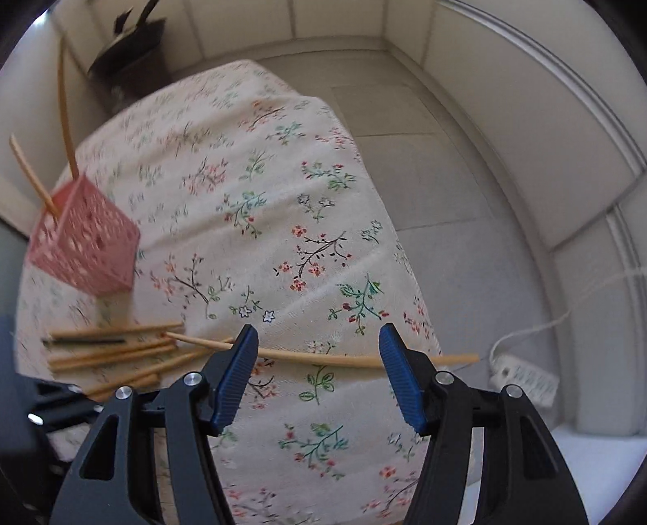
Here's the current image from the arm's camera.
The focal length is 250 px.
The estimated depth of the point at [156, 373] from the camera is sixteen centimetres.
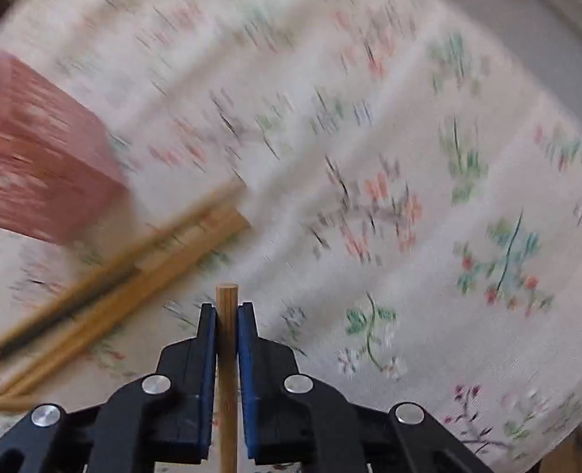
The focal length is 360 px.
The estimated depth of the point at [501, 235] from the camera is fifteen centimetres.
